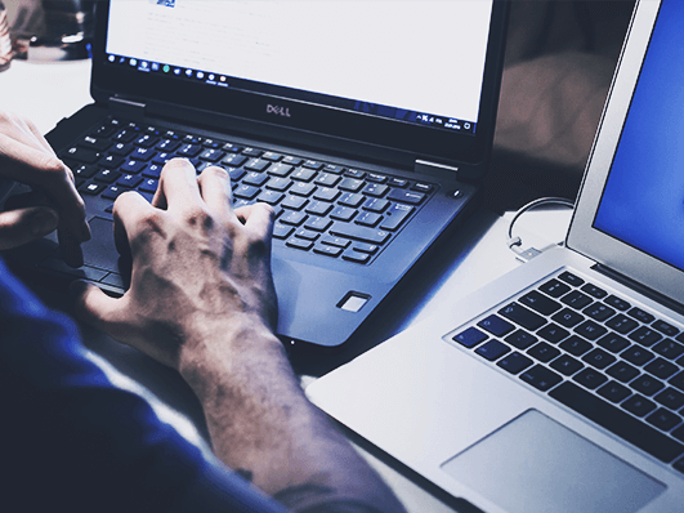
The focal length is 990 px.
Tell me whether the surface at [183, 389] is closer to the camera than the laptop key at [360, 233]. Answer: Yes
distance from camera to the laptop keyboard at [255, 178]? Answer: 74.7 centimeters
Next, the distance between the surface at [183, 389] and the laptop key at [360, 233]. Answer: 17.5 centimeters
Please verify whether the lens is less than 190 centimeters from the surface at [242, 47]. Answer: Yes
